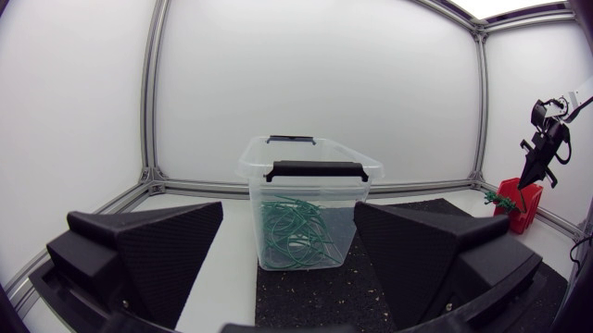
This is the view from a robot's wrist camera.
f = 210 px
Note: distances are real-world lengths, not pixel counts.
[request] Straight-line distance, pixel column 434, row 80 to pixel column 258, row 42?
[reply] roughly 651 millimetres
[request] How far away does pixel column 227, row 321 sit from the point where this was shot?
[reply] roughly 186 millimetres
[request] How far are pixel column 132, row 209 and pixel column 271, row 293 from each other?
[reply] roughly 438 millimetres
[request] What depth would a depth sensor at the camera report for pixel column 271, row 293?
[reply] roughly 240 millimetres
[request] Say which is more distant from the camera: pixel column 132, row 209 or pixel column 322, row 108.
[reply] pixel column 322, row 108
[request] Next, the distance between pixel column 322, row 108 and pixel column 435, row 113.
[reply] roughly 457 millimetres
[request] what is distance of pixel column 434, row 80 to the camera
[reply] roughly 626 millimetres
